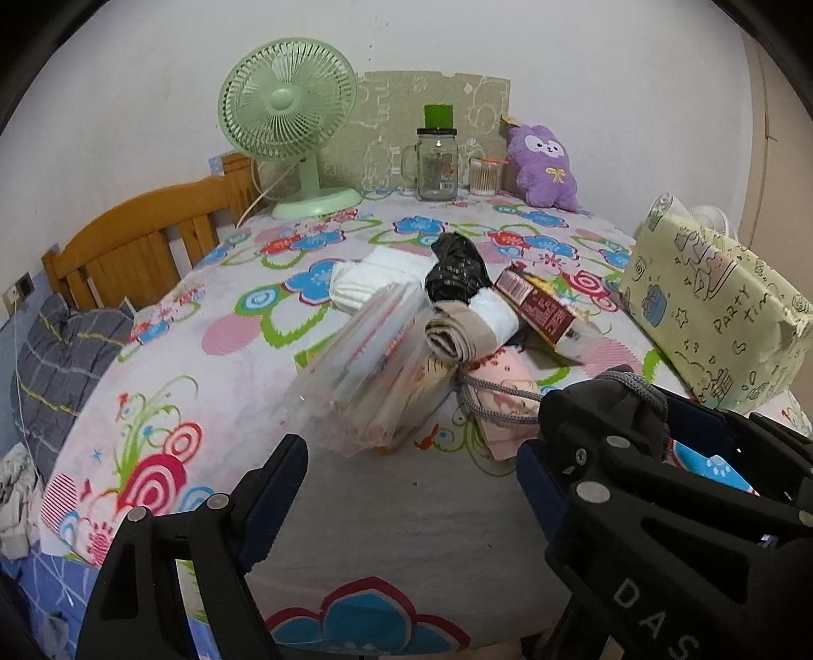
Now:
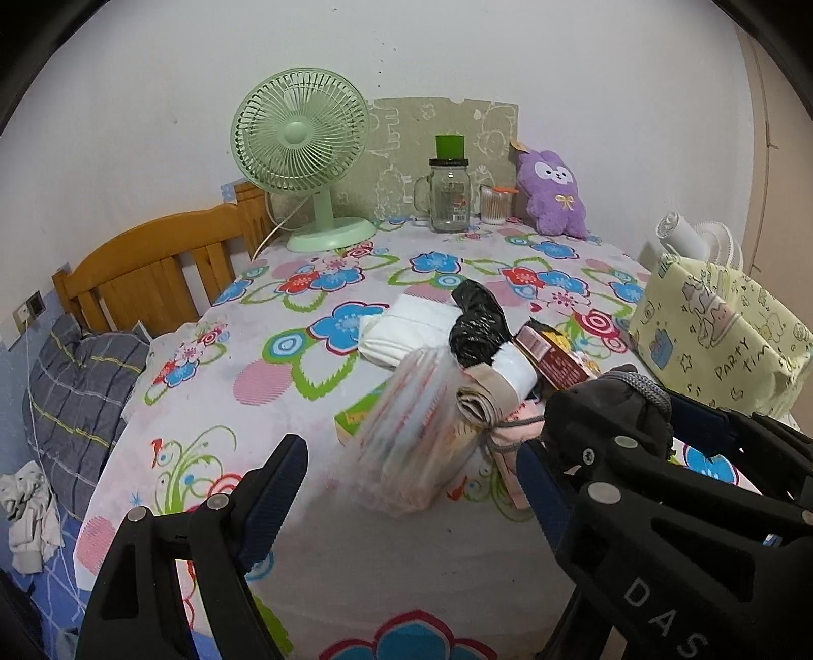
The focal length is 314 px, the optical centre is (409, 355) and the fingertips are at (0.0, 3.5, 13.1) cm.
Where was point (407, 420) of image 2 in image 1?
[365, 348]
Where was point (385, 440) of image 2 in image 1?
[339, 369]
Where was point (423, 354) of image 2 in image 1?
[390, 289]
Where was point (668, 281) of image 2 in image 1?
[659, 233]
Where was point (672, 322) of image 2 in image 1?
[665, 275]
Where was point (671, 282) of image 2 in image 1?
[662, 234]
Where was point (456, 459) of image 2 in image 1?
[424, 400]
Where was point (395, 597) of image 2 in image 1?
[347, 560]
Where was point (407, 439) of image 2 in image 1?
[365, 368]
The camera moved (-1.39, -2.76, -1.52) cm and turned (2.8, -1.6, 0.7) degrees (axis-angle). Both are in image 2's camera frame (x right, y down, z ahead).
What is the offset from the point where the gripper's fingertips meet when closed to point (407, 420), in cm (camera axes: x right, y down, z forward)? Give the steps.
Match in image 1: (365, 348)
Lens distortion: small
Corrected for the turn = (365, 348) rotated by (-2.8, 1.6, -0.7) degrees = (374, 364)
Disparity in y = 364 - 420 = -56 px
Pixels from centre = 364 - 355 = 9 px
Depth = (focal length * move down - pixels from centre * move ahead) / disparity = (314 * (-2.76) - 9 * (-1.52)) / (-56) = (-866.64 - (-13.68)) / (-56) = -852.96 / (-56) = 15.2 cm
Right of the camera = (x - centre x) * depth / focal length = (407 - 409) * 15.2 / 314 = -0.1 cm
Down from the camera = (y - centre y) * depth / focal length = (420 - 355) * 15.2 / 314 = 3.1 cm
From the fingertips = (right, down, depth) - fingertips = (-0.1, 3.1, 15.2) - (0.0, 3.5, 13.1) = (-0.1, -0.4, 2.1) cm
Between the fingers? no
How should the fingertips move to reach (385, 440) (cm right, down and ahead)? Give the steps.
Match in image 1: (339, 369)
Lens distortion: small
Corrected for the turn = (339, 369) rotated by (-2.8, 1.6, -0.7) degrees = (348, 385)
Disparity in y = 385 - 440 = -55 px
Pixels from centre = 385 - 355 = 30 px
Depth = (focal length * move down - pixels from centre * move ahead) / disparity = (314 * (-2.76) - 30 * (-1.52)) / (-55) = (-866.64 - (-45.6)) / (-55) = -821.04 / (-55) = 14.9 cm
Right of the camera: about -1.2 cm
Down from the camera: about 4.2 cm
From the fingertips = (right, down, depth) - fingertips = (-1.2, 4.2, 14.9) - (0.0, 3.5, 13.1) = (-1.2, 0.7, 1.8) cm
Between the fingers? no
